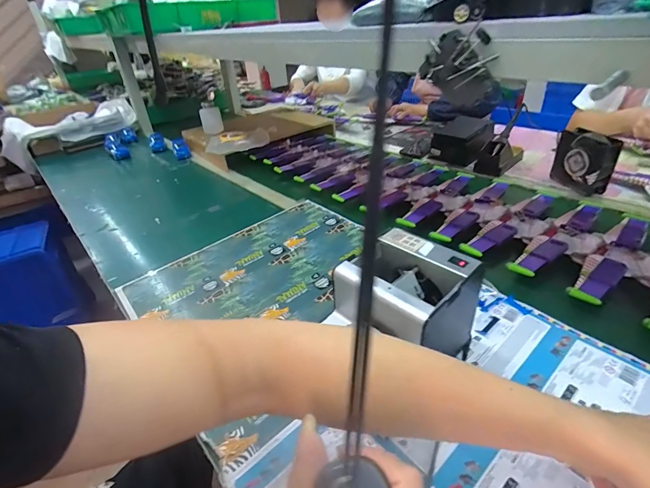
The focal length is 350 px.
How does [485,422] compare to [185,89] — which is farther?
[185,89]

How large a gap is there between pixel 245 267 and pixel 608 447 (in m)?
0.571

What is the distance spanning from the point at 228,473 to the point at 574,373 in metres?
0.420

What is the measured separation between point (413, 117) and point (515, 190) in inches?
23.69

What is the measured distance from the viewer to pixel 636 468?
230mm

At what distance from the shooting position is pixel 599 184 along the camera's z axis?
0.760 metres

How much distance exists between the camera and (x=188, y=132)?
1282 mm

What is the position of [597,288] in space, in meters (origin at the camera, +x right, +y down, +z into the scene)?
(0.400, 0.065, 0.514)

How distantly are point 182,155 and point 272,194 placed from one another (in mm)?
519

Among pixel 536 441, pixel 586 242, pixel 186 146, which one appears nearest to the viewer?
pixel 536 441

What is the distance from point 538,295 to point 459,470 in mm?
357

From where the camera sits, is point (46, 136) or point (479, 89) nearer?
point (479, 89)

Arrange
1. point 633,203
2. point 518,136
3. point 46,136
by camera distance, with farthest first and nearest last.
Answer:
1. point 46,136
2. point 518,136
3. point 633,203

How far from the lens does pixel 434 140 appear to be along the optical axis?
3.291 ft

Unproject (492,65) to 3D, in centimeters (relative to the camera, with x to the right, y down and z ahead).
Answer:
(19.4, -20.6, 40.5)

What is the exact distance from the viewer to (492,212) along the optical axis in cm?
71.0

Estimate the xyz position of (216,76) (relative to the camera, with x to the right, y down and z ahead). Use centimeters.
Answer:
(-55.1, -85.0, 177.4)

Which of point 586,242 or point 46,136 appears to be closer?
point 586,242

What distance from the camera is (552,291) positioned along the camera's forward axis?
583 millimetres

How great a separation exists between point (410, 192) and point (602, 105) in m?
0.729

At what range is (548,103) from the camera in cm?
219.4

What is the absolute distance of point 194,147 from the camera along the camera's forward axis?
1296 mm

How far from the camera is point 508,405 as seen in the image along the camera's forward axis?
0.244 metres
